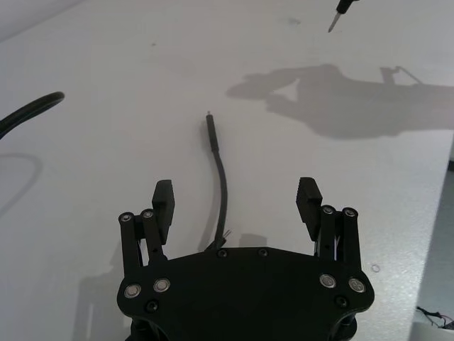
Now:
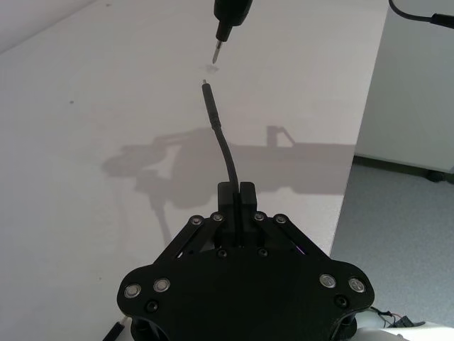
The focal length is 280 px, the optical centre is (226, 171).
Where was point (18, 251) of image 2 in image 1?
[99, 184]
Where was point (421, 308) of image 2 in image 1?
out of view
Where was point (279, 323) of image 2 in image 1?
on the gripper
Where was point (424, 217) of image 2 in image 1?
out of view
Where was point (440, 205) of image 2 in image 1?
out of view
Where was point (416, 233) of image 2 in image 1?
out of view
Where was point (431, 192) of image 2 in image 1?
out of view
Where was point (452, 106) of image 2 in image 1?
out of view
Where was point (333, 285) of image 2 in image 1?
on the gripper
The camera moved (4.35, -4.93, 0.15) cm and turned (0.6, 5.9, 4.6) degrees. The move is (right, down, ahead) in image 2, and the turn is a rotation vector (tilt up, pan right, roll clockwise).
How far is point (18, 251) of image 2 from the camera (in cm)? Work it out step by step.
Same point in image 1: (99, 184)
Lens distortion: small
Corrected for the turn = (99, 184) rotated by (-0.6, -5.9, -4.6) degrees = (64, 200)
Parallax in y = 200 - 251 = -51 px
Pixels from centre = 200 - 171 = 29 px
Depth = (focal length · move down - pixels from centre · move ahead) / parallax = (280 · (-4.93) - 29 · 0.15) / (-51) = (-1380.4 - 4.35) / (-51) = -1384.75 / (-51) = 27.2 cm
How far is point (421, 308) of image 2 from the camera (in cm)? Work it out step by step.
Same point in image 1: out of view, so can't triangulate
Estimated depth ≈ 88.7 cm
